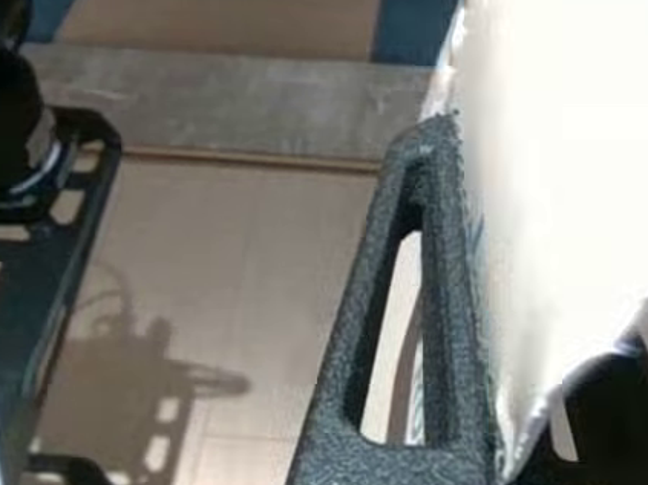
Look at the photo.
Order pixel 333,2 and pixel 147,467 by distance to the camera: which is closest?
Looks like pixel 147,467.
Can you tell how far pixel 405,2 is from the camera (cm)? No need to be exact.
Somewhere near 171 centimeters.
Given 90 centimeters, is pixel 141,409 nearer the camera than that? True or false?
false
